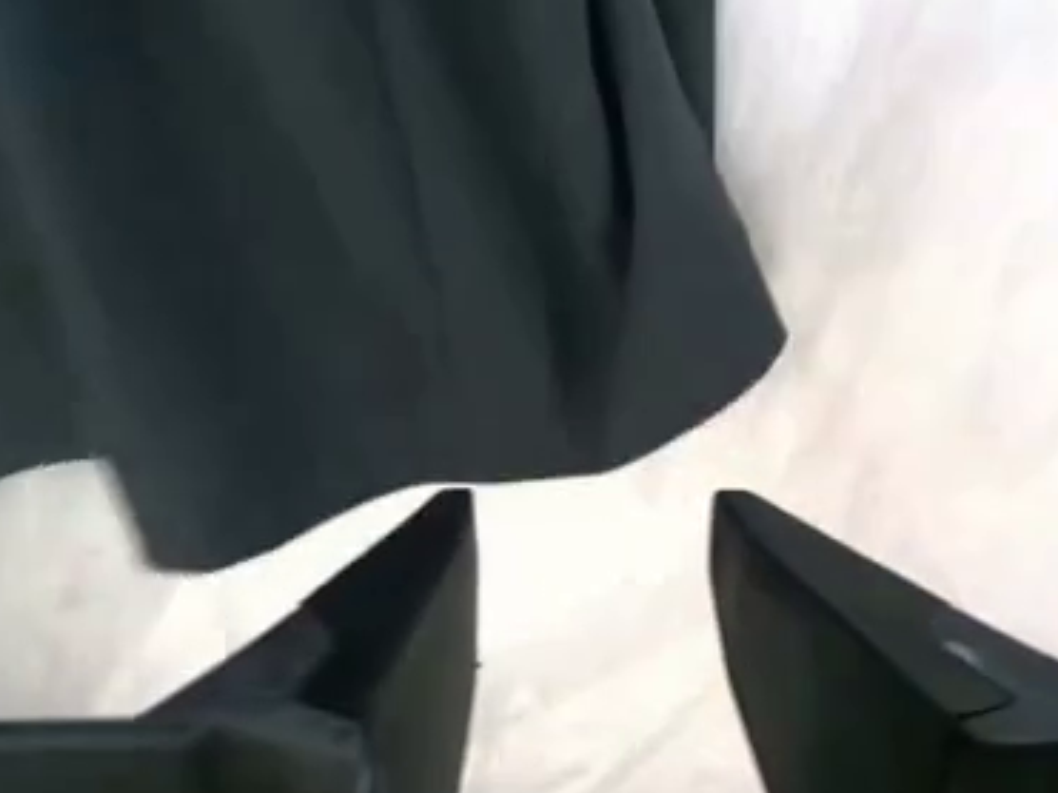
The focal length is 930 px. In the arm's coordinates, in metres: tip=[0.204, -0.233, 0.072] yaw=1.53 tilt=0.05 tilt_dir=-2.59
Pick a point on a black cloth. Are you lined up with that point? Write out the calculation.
Black cloth: pixel (166, 164)
Where the gripper would land: (571, 362)
Offset right in the image ≈ -0.076 m
Offset up in the image ≈ 0.037 m
Image right, in the arm's axes = (cos(yaw), sin(yaw)) = (cos(1.53), sin(1.53)) = (0.041, 0.999)
Image up, in the arm's axes = (-sin(yaw), cos(yaw)) = (-0.999, 0.041)
Move = offset right × image right + offset up × image up = -0.076 × (0.041, 0.999) + 0.037 × (-0.999, 0.041) = (-0.040, -0.074) m
Goal = tip + move = (0.204, -0.233) + (-0.040, -0.074) = (0.164, -0.307) m
Distance to move = √((-0.040)² + (-0.074)²) = 0.084 m
Lined up (within 0.02 m)? 0.084 ≥ 0.02, so no
